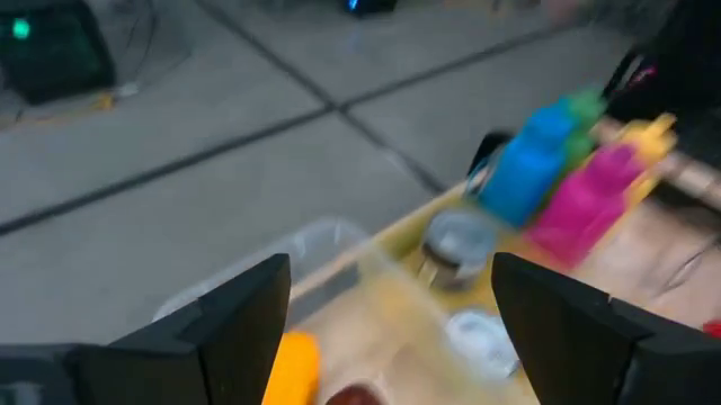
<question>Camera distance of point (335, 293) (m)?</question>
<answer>0.455 m.</answer>
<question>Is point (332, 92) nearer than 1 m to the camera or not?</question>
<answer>No.</answer>
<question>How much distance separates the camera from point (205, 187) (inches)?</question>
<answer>69.8 in.</answer>
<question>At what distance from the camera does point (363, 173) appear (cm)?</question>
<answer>194.0 cm.</answer>
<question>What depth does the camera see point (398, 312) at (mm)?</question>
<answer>443 mm.</answer>
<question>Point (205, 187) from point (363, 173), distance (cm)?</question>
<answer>79.2 cm.</answer>
